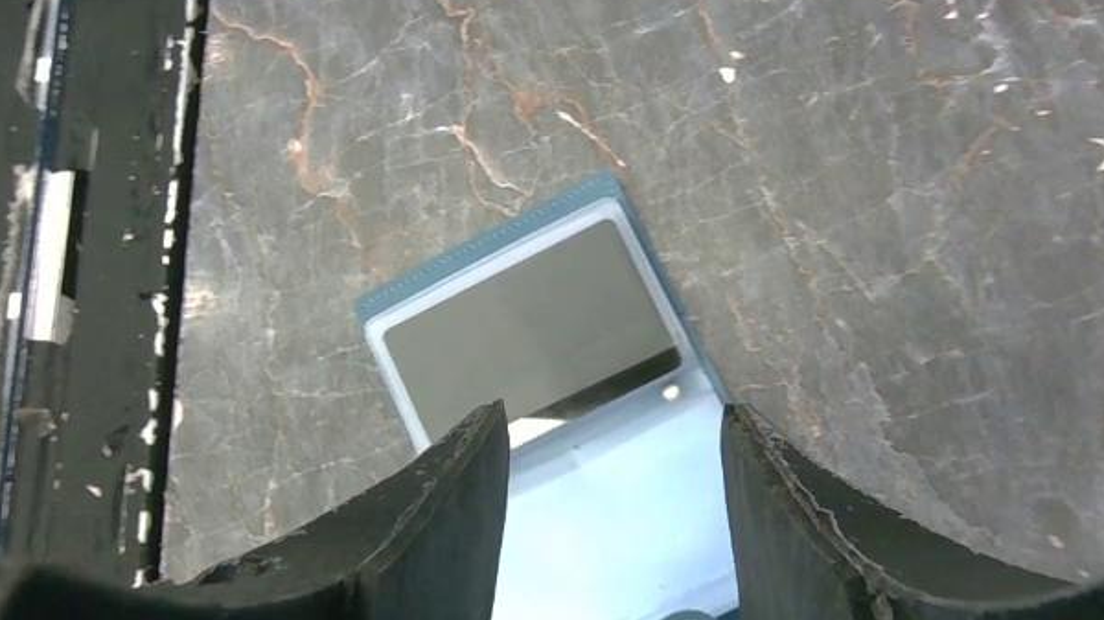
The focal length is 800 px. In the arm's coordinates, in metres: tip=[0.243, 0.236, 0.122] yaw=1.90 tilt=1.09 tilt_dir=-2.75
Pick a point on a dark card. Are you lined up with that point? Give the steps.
Dark card: at (530, 328)
Going straight down, the gripper lands at: (657, 449)
Error right in the picture ≈ -0.040 m
Error up in the picture ≈ 0.038 m
Picture right, in the arm's axes = (cos(yaw), sin(yaw)) = (cos(1.90), sin(1.90)) = (-0.323, 0.946)
Picture up, in the arm's axes = (-sin(yaw), cos(yaw)) = (-0.946, -0.323)
Move = error right × picture right + error up × picture up = -0.040 × (-0.323, 0.946) + 0.038 × (-0.946, -0.323) = (-0.023, -0.050) m
Goal = tip + move = (0.243, 0.236) + (-0.023, -0.050) = (0.220, 0.186) m
Distance to move = √((-0.023)² + (-0.050)²) = 0.055 m
Lined up (within 0.02 m)? 0.055 ≥ 0.02, so no
